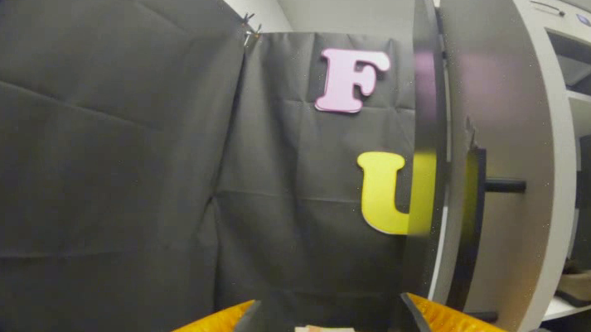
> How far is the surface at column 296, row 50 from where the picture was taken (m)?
1.11 meters
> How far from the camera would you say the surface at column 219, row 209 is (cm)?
97 centimeters
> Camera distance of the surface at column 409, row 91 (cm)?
102 centimeters
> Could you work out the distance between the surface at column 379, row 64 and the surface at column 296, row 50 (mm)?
382 millimeters
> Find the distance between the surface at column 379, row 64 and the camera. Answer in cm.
105 centimeters
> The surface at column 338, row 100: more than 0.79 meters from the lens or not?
Yes
